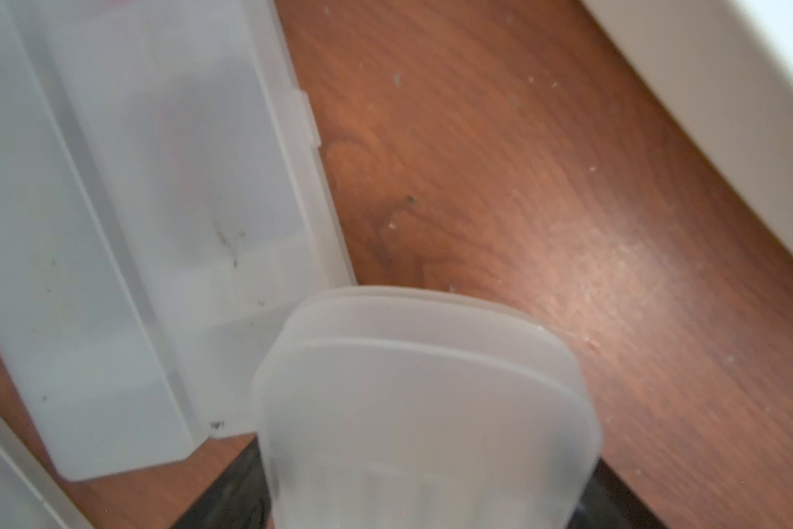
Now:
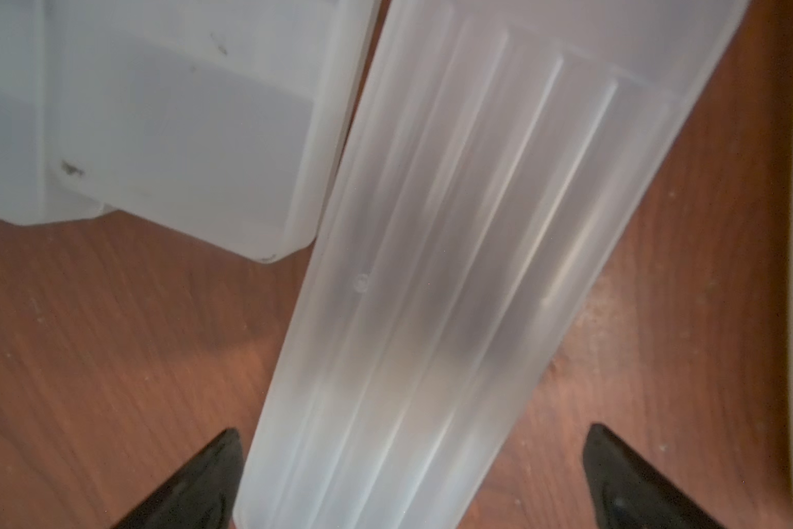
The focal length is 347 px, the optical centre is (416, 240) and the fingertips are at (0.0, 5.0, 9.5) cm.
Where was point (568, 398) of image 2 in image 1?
[620, 361]
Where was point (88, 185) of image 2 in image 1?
[228, 429]
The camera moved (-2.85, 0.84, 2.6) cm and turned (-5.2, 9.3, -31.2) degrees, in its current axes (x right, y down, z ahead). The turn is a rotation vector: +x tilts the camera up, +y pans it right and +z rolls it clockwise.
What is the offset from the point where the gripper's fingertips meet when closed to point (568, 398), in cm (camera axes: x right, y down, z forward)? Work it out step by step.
Same point in image 1: (620, 361)
Lens distortion: small
With the camera's turn undone = (620, 361) rotated by (5.2, -9.3, 31.2) degrees = (474, 387)
Parallax in x = 474 - 568 = -94 px
Pixels from centre = 474 - 416 = 58 px
Depth = (focal length * move right - pixels from centre * move ahead) / parallax = (347 * (-2.85) - 58 * 2.6) / (-94) = (-988.95 - 150.8) / (-94) = -1139.75 / (-94) = 12.1 cm
Right of the camera ≈ 5.3 cm
Down from the camera ≈ 5.1 cm
From the fingertips = (right, down, depth) - fingertips = (5.3, 5.1, 12.1) - (0.0, 5.0, 9.5) = (5.3, 0.1, 2.6) cm
Between the fingers? no
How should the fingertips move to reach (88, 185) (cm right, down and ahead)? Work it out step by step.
Same point in image 1: (228, 429)
Lens distortion: small, but non-square pixels can throw off triangulation
Depth ≈ 9.5 cm
Right of the camera = (x - centre x) * depth / focal length = (88 - 416) * 9.5 / 347 = -9.0 cm
Down from the camera = (y - centre y) * depth / focal length = (185 - 240) * 9.5 / 347 = -1.5 cm
From the fingertips = (right, down, depth) - fingertips = (-9.0, -1.5, 9.5) - (0.0, 5.0, 9.5) = (-9.0, -6.5, 0.0) cm
Between the fingers? no
